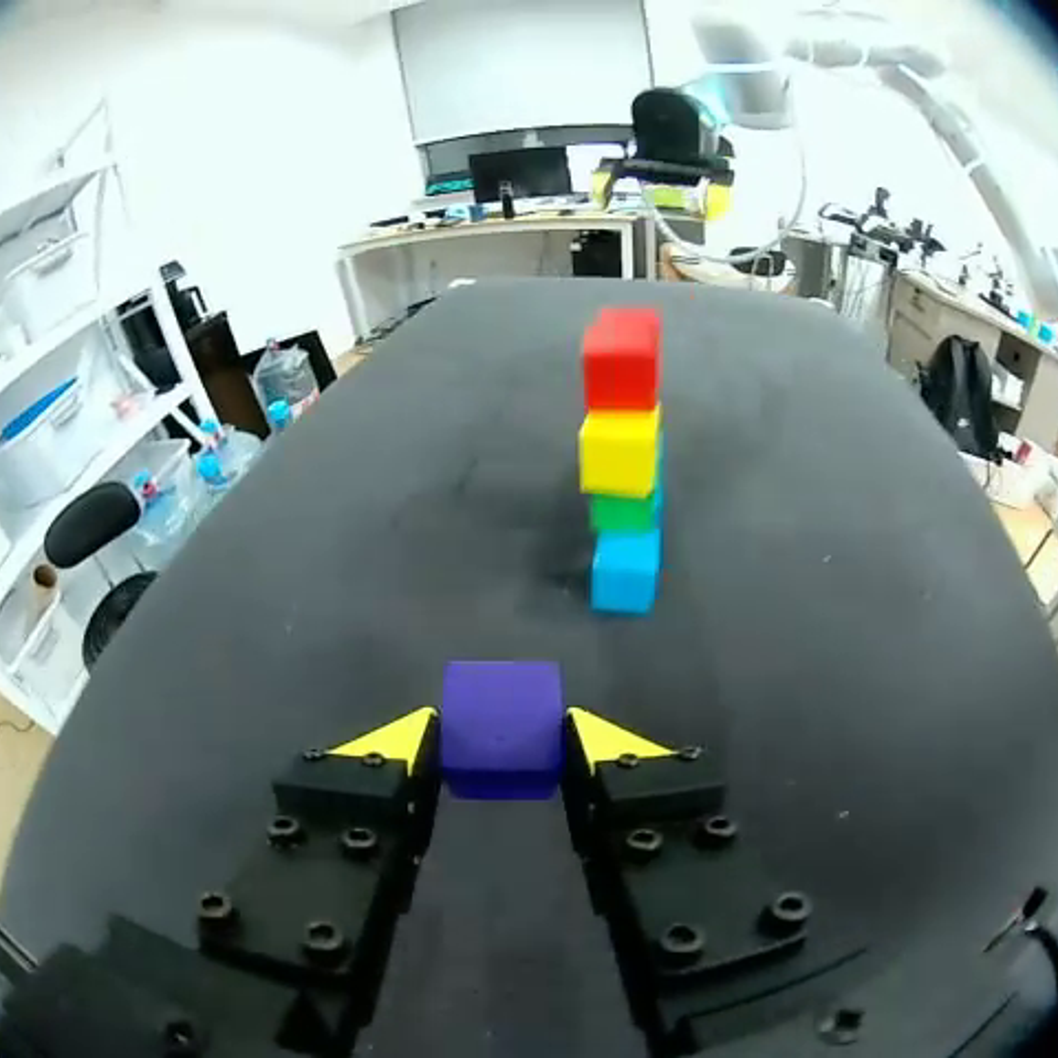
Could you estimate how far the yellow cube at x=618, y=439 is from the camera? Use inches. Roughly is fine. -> 7 in, roughly.
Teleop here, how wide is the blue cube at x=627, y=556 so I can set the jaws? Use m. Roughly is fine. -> Approximately 0.03 m.
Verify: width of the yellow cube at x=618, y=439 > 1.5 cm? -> yes
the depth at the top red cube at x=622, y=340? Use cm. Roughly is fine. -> Estimated at 19 cm.
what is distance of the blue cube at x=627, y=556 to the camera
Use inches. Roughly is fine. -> Depth: 8 in.
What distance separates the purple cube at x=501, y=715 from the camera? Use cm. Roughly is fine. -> 10 cm or so.
